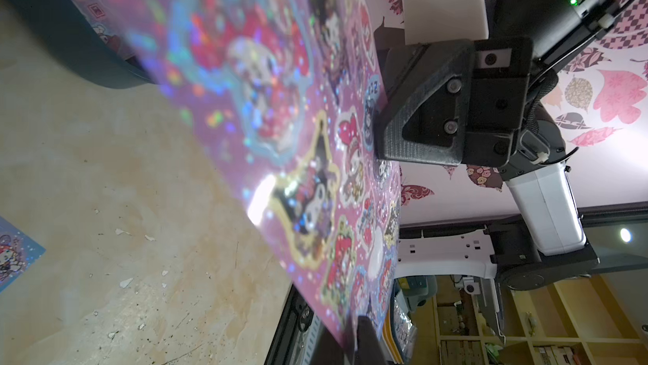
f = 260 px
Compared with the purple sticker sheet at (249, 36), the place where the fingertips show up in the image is lower.
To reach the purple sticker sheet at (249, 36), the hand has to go left.
